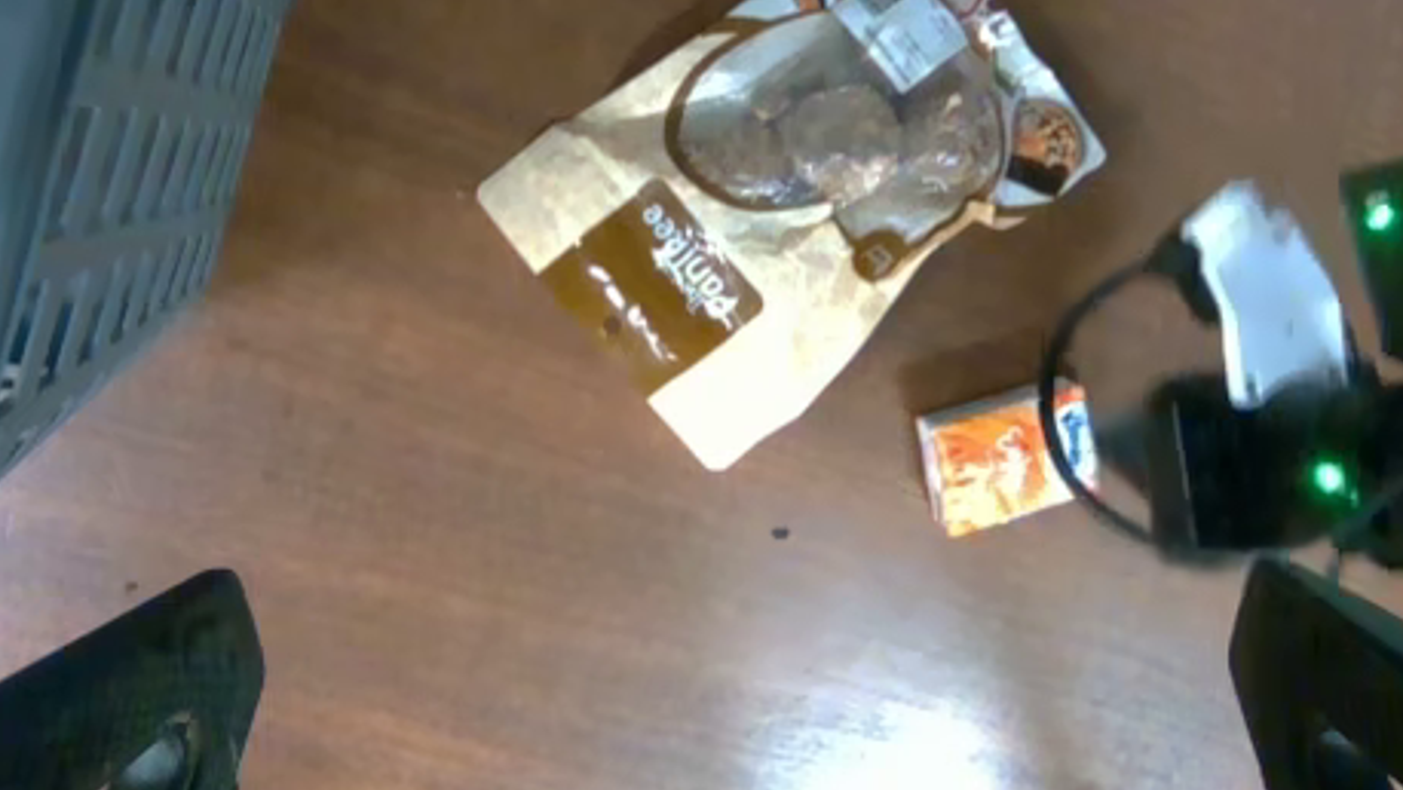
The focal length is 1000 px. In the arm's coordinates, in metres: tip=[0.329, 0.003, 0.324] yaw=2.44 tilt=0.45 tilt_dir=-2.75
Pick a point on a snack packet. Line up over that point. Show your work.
Snack packet: pixel (727, 215)
Where the gripper would land: (586, 302)
Gap right in the image ≈ 0.057 m
Gap up in the image ≈ 0.036 m
Image right, in the arm's axes = (cos(yaw), sin(yaw)) = (cos(2.44), sin(2.44)) = (-0.764, 0.645)
Image up, in the arm's axes = (-sin(yaw), cos(yaw)) = (-0.645, -0.764)
Move = gap right × image right + gap up × image up = 0.057 × (-0.764, 0.645) + 0.036 × (-0.645, -0.764) = (-0.067, 0.009) m
Target = tip + move = (0.329, 0.003) + (-0.067, 0.009) = (0.262, 0.012) m
Distance to move = √((-0.067)² + 0.009²) = 0.068 m
Lined up to begin with (within 0.02 m)? 0.068 ≥ 0.02, so no
